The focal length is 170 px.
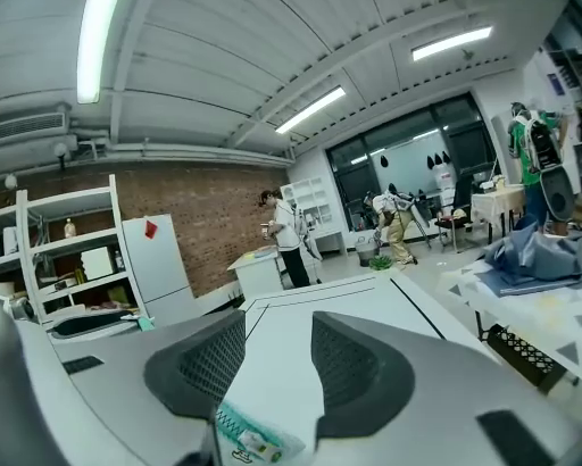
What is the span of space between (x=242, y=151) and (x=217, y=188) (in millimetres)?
774

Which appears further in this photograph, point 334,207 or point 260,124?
point 334,207

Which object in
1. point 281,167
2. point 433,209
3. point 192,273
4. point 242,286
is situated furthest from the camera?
point 281,167

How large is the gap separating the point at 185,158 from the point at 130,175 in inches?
32.97

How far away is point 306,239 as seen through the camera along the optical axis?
2.34 metres

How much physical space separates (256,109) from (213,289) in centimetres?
283.9

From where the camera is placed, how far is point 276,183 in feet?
12.72

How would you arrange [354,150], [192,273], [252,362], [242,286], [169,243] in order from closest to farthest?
1. [252,362]
2. [169,243]
3. [242,286]
4. [192,273]
5. [354,150]

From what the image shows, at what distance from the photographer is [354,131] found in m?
3.30

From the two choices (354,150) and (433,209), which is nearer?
(433,209)

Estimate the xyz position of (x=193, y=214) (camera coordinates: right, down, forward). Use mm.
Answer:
(-1467, -279, 2348)

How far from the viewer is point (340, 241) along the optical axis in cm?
366.0

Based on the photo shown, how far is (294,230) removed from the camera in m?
2.26

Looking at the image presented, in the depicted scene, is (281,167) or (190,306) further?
(281,167)

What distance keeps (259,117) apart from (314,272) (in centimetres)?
271.7

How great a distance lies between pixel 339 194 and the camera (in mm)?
3892

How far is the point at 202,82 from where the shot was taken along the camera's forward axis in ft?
4.60

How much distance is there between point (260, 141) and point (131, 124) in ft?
7.62

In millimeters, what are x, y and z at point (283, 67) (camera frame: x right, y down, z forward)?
(-53, -1978, 1558)

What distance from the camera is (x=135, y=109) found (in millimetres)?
1275

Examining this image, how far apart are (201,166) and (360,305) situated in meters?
3.00

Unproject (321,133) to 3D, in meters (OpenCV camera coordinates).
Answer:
(0.707, -2.242, 3.527)

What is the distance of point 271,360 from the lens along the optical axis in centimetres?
32.5
